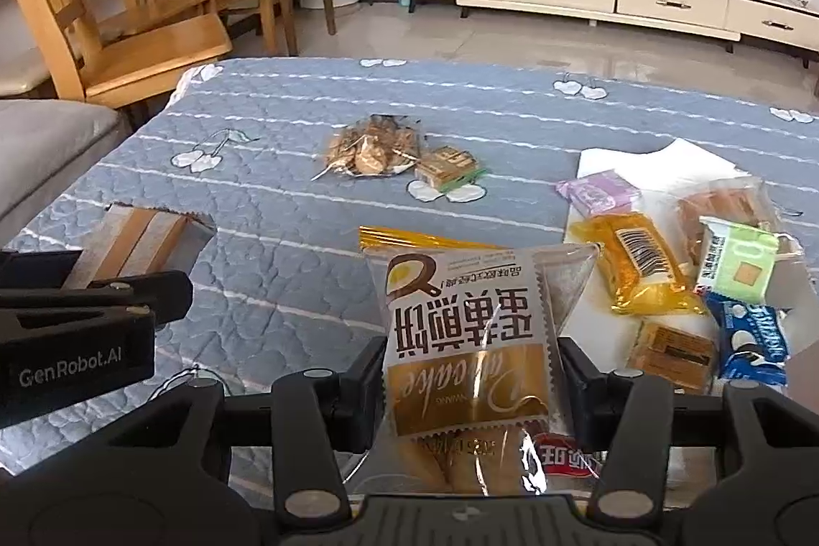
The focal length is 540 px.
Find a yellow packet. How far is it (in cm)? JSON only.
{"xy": [639, 266], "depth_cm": 33.2}
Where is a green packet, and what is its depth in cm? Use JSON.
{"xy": [739, 256], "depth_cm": 33.1}
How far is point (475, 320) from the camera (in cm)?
11.6
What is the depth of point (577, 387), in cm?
10.2
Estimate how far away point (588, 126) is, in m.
0.586
